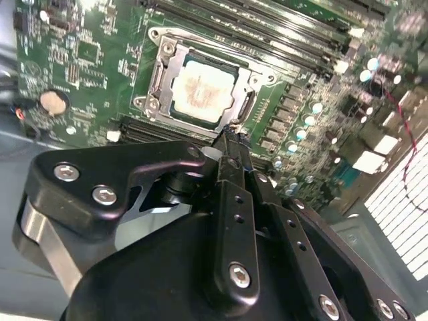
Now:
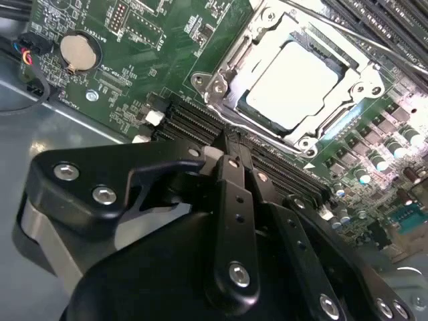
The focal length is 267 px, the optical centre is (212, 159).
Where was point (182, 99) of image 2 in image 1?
[132, 118]
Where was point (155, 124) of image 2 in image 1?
[115, 141]
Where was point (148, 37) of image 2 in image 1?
[95, 81]
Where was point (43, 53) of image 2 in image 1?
[31, 108]
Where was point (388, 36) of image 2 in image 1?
[261, 39]
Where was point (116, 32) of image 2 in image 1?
[74, 83]
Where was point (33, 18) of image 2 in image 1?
[20, 87]
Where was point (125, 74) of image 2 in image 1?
[89, 110]
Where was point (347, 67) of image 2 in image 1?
[238, 67]
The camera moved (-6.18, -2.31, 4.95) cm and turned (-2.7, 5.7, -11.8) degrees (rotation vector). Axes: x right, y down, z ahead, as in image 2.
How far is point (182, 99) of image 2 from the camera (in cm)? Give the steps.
Match in image 1: (132, 118)
Lens distortion: small
Without the rotation = (132, 118) rotated by (2.7, -5.7, 11.8) degrees = (113, 84)
Shift in x = 113 - 182 = -69 px
Pixels from centre = 113 - 212 = -99 px
Depth = (focal length * move right - pixels from centre * move ahead) / shift = (267 * (-6.18) - (-99) * 4.95) / (-69) = (-1650.06 - (-490.05)) / (-69) = -1160.01 / (-69) = 16.8 cm
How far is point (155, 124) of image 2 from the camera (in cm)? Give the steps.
Match in image 1: (115, 141)
Lens distortion: small
Without the rotation = (115, 141) rotated by (2.7, -5.7, 11.8) degrees = (91, 104)
Shift in x = 91 - 155 = -64 px
Pixels from centre = 91 - 212 = -121 px
Depth = (focal length * move right - pixels from centre * move ahead) / shift = (267 * (-6.18) - (-121) * 4.95) / (-64) = (-1650.06 - (-598.95)) / (-64) = -1051.11 / (-64) = 16.4 cm
